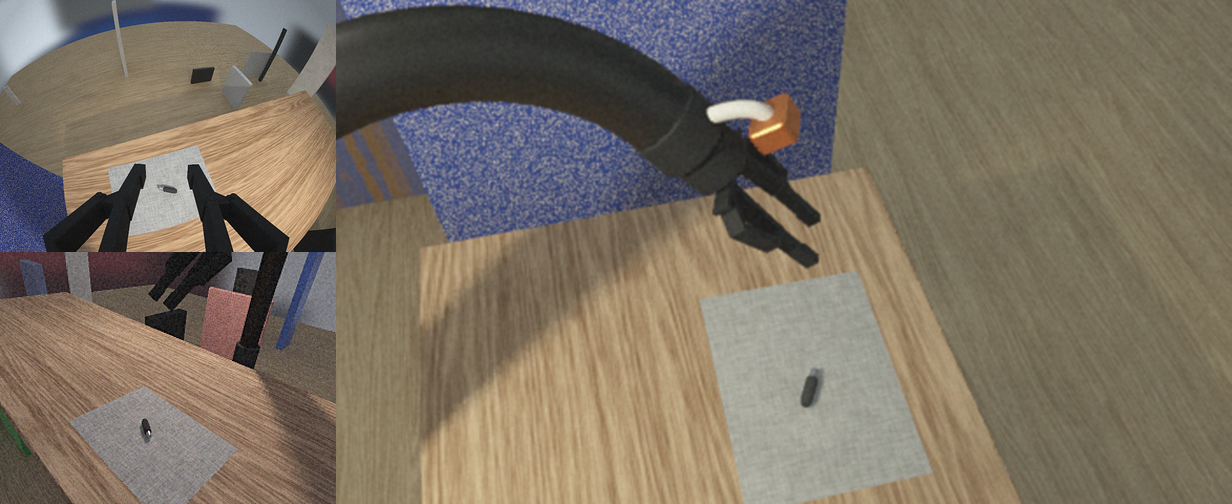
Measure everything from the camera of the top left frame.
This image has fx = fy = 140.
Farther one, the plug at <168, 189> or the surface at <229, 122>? surface at <229, 122>
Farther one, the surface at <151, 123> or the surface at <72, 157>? surface at <151, 123>
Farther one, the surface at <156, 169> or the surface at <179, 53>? surface at <179, 53>
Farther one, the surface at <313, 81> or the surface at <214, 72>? surface at <214, 72>
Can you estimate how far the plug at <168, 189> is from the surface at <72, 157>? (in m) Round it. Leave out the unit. 0.34
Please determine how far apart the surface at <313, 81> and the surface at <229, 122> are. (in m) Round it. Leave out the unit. 1.37
